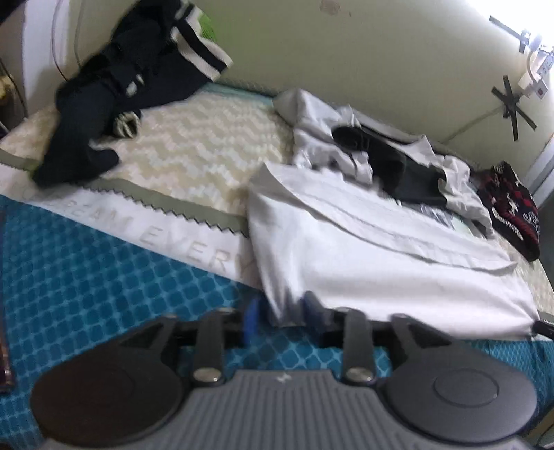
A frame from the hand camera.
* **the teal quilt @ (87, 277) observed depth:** 13.6 centimetres
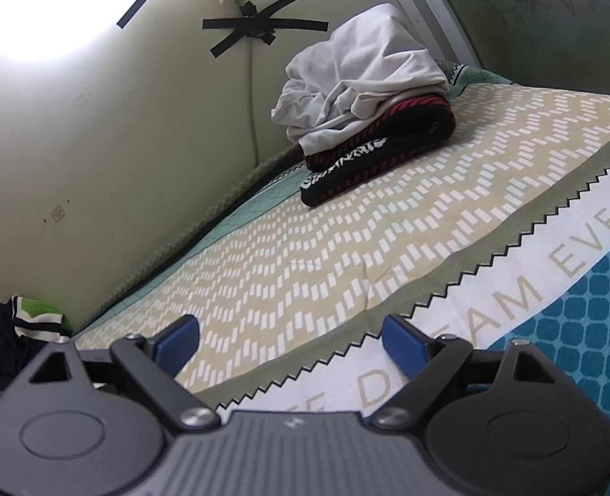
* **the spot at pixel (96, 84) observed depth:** 43.5 centimetres
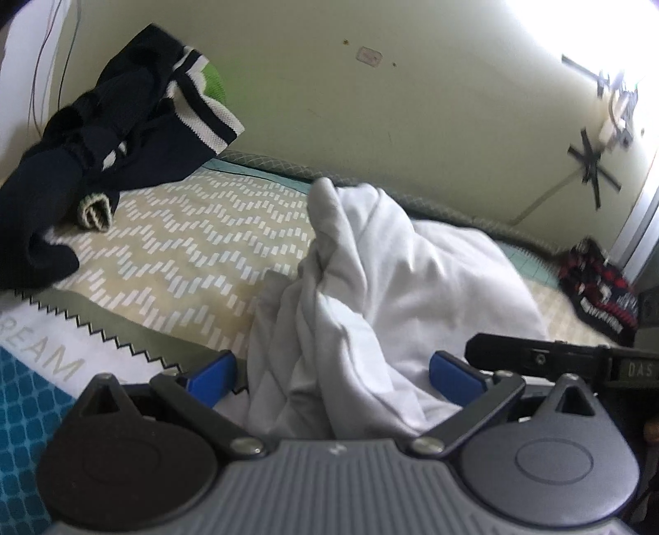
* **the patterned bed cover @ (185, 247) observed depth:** 21.4 centimetres
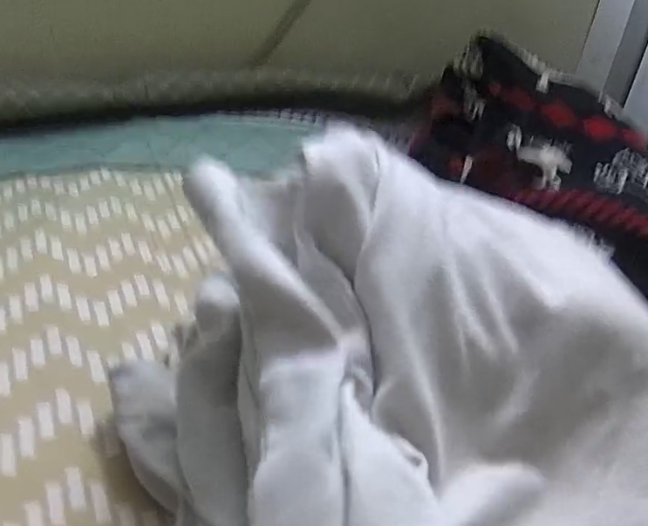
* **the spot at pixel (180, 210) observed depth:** 33.6 centimetres
